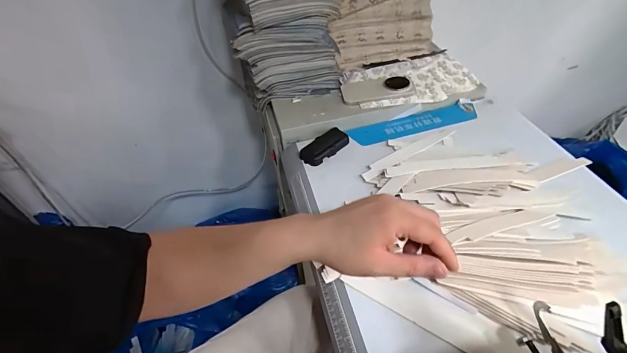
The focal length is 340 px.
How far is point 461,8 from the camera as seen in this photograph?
99.5 centimetres

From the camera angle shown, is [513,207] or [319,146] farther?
[319,146]

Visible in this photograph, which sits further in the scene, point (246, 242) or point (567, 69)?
point (567, 69)

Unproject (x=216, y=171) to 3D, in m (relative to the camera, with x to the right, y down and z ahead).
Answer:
(-0.319, -0.016, 1.108)

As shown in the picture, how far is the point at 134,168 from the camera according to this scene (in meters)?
1.046

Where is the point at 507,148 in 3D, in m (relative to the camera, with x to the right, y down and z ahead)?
(0.371, -0.053, 0.646)

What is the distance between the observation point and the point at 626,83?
1387 mm

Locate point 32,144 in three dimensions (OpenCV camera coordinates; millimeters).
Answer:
(-772, -88, 927)

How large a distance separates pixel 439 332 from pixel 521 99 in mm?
1288

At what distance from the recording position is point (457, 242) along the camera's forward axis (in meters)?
0.484

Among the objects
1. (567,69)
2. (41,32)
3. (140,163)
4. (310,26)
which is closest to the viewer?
(41,32)

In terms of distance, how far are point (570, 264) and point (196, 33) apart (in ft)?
2.642

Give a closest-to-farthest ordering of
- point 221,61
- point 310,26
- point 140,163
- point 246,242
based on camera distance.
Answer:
point 246,242 → point 310,26 → point 221,61 → point 140,163

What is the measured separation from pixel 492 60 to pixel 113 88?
48.02 inches

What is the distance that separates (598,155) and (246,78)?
52.74 inches

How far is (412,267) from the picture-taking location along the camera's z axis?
32.1 cm

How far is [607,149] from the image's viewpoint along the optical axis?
129.0 centimetres

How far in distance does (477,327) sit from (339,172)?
0.349m

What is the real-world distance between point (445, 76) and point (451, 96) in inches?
2.98

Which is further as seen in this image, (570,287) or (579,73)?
(579,73)

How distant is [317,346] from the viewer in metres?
0.584

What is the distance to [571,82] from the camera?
134.7 cm

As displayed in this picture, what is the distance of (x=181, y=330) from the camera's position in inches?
44.42
